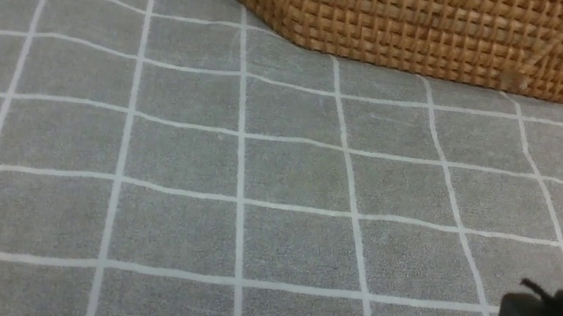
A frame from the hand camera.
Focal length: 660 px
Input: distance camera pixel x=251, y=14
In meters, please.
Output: 0.353 meters
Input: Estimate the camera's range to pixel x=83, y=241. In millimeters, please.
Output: 231 millimeters
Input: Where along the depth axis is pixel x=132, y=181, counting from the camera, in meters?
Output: 0.254 meters
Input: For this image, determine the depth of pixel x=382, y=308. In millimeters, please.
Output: 242 millimeters
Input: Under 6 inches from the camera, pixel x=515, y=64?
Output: No
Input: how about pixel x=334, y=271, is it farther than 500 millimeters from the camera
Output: No
